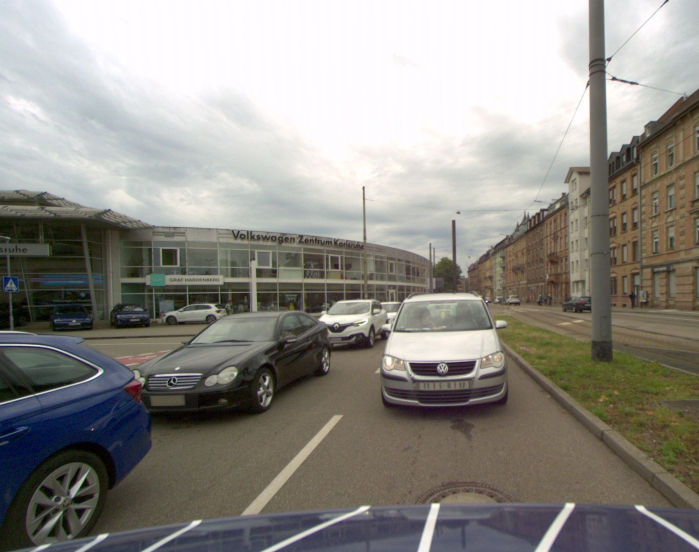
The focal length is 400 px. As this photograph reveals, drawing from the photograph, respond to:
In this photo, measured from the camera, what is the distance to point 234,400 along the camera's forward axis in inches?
209

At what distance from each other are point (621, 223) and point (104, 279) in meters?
46.2

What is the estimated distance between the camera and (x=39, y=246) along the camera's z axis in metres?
30.3

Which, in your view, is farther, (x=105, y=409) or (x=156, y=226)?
(x=156, y=226)

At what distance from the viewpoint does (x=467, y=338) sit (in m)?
5.75

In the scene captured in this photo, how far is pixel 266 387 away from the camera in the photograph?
600 centimetres

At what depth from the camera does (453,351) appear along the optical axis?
507cm

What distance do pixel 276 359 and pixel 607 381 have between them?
18.3ft

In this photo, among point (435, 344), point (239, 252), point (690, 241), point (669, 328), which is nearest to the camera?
point (435, 344)

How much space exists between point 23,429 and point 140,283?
1344 inches

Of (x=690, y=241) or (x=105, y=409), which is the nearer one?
(x=105, y=409)

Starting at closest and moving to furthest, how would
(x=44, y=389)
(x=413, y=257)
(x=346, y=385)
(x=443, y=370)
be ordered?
(x=44, y=389), (x=443, y=370), (x=346, y=385), (x=413, y=257)

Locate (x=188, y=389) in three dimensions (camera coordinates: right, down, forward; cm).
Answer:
(-193, 146, 553)

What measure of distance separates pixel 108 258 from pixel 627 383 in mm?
35337

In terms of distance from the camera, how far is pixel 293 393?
762cm

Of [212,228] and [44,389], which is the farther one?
[212,228]

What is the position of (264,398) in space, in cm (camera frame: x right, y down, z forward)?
(-112, 177, 600)

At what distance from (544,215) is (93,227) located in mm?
62775

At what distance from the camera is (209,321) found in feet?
101

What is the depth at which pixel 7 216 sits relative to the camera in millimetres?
29481

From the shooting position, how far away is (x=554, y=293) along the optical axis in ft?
195

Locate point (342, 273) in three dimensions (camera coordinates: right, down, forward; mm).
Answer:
(-218, -111, 39024)

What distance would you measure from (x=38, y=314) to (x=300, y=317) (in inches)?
687
